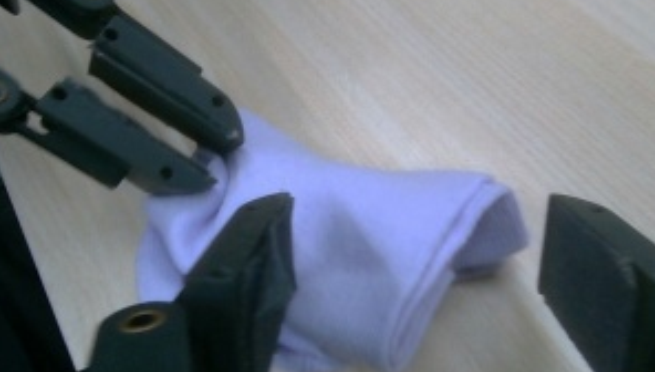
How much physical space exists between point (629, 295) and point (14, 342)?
0.283 meters

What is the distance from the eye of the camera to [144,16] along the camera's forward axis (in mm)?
197

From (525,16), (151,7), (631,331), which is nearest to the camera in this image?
(631,331)

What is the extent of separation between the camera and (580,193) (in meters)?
0.127

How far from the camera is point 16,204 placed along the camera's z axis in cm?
17.2

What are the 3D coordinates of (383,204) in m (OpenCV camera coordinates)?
(0.011, 0.004, 0.089)

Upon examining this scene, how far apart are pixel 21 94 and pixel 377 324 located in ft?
0.285

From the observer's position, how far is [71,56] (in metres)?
0.196

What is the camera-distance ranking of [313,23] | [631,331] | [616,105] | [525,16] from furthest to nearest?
1. [313,23]
2. [525,16]
3. [616,105]
4. [631,331]

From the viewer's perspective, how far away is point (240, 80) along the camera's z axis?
172 millimetres

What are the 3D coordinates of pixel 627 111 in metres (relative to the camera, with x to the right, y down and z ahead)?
(0.088, -0.022, 0.133)

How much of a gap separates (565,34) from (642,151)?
4.6cm

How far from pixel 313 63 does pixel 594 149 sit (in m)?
0.094

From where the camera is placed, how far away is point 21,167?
17.9 cm

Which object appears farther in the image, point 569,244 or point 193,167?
point 193,167

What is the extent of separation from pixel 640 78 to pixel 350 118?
0.089m

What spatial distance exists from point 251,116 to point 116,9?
0.137ft

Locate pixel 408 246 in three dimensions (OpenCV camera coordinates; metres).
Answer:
(0.014, 0.011, 0.084)

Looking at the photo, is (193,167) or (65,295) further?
(65,295)

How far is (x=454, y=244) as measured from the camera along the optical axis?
0.084m

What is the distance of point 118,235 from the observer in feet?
0.519

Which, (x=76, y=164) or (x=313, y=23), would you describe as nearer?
(x=76, y=164)

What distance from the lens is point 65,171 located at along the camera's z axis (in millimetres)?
174
